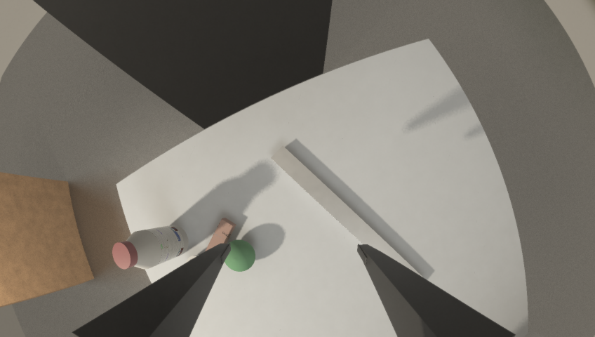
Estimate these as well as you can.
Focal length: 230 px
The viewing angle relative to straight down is 7 degrees.
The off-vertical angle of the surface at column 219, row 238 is 90 degrees.
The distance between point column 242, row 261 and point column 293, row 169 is 5.3 inches.
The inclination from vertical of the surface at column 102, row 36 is 0 degrees.
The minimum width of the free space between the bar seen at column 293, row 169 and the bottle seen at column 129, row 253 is 6.7 inches.
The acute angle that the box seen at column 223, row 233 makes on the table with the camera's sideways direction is 61 degrees.
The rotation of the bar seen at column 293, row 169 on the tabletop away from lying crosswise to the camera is 43 degrees.
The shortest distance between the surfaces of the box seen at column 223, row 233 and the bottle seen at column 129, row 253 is 1.3 inches.
